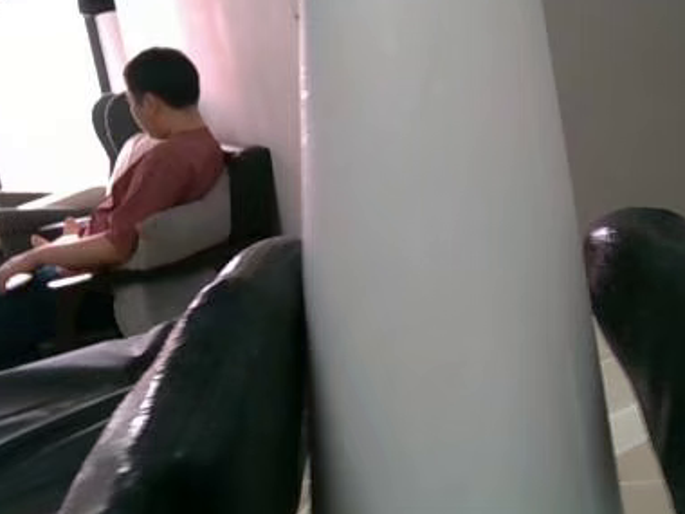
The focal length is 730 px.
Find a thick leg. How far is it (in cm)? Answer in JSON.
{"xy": [467, 486], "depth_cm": 7.0}
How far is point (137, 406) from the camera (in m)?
0.064
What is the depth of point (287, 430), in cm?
7.2
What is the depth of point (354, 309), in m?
0.078
